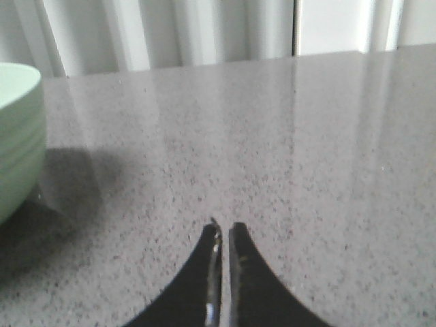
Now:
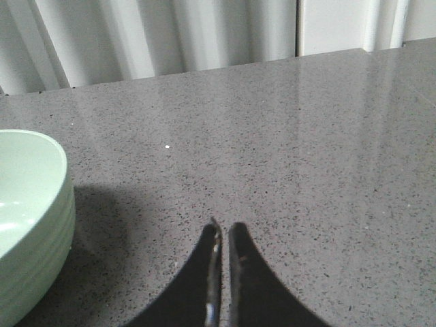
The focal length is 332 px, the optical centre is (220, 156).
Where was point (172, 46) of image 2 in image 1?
[169, 42]
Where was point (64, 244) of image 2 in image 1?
[26, 162]
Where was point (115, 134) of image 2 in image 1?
[103, 109]
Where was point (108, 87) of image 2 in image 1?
[103, 76]
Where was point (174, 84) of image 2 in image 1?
[169, 75]
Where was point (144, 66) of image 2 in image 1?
[140, 60]
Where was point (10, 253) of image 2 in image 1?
out of view
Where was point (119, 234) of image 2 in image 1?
[94, 184]
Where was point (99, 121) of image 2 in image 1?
[88, 100]
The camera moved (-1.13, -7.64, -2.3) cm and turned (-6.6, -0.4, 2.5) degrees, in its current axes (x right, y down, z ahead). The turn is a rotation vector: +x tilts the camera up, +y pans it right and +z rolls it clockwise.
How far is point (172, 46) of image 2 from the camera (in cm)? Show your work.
Same point in image 1: (169, 42)
Lens distortion: small
Without the rotation = (169, 42) rotated by (6.6, 0.4, -2.5) degrees = (163, 0)
Shift in y = 0 − 46 = -46 px
Pixels from centre = 0 − 156 = -156 px
Depth = (focal length × move down − pixels from centre × move ahead) / shift = (332 × (-7.64) − (-156) × (-2.3)) / (-46) = (-2536.48 − 358.8) / (-46) = -2895.28 / (-46) = 62.9 cm
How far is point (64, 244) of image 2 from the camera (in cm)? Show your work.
Same point in image 1: (26, 162)
Lens distortion: small
Without the rotation = (26, 162) rotated by (6.6, 0.4, -2.5) degrees = (28, 132)
Shift in y = 132 − 244 = -112 px
Pixels from centre = 132 − 156 = -24 px
Depth = (focal length × move down − pixels from centre × move ahead) / shift = (332 × (-7.64) − (-24) × (-2.3)) / (-112) = (-2536.48 − 55.2) / (-112) = -2591.68 / (-112) = 23.1 cm
